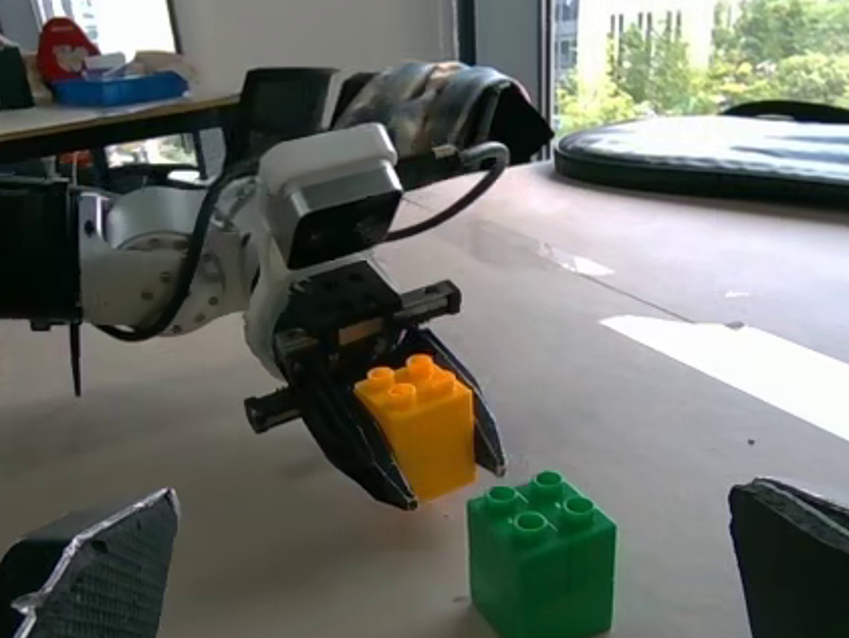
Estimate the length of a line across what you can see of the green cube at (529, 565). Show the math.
Actual size ≈ 4.2 cm
Opposite edges: (470, 568), (613, 563)
Size in the image = √((613 - 470)² + (568 - 563)²) = 143 px
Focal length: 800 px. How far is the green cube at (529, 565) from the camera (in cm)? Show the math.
Distance = focal length · actual size / size in the image = 800 · 4.2 / 143 = 23.5 cm
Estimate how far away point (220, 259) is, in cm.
36.4
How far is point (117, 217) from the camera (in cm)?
36.0
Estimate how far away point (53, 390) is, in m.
0.425
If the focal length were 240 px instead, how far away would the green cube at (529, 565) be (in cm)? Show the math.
Distance = focal length · actual size / size in the image = 240 · 4.2 / 143 = 7.0 cm
